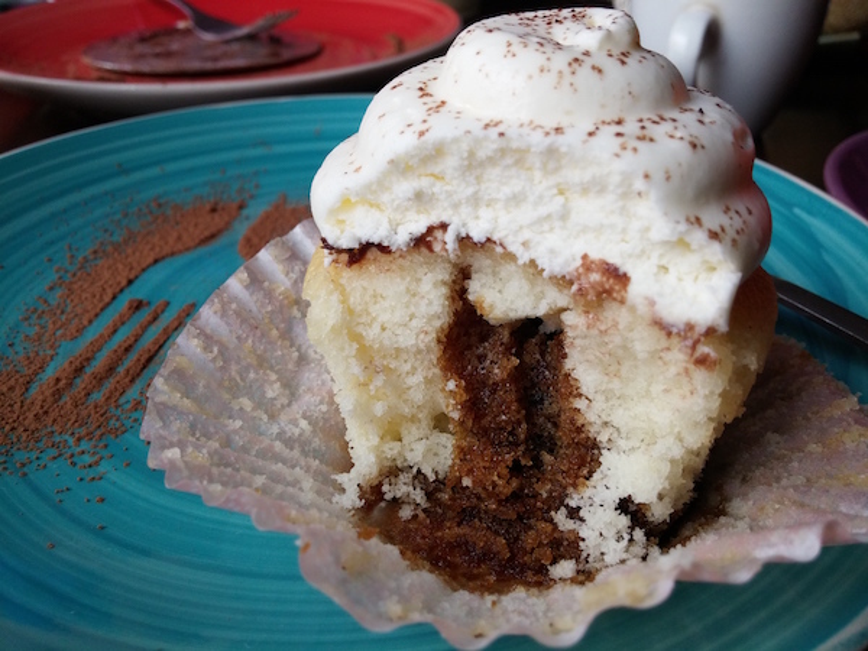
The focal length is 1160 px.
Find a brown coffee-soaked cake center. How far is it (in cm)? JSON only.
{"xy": [498, 462], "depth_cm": 17.8}
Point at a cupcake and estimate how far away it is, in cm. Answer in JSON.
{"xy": [538, 300], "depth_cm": 16.7}
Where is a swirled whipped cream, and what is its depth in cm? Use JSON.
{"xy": [559, 164], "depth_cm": 15.6}
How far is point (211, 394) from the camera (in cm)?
18.6
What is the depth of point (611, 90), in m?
0.159
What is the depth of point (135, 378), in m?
0.200
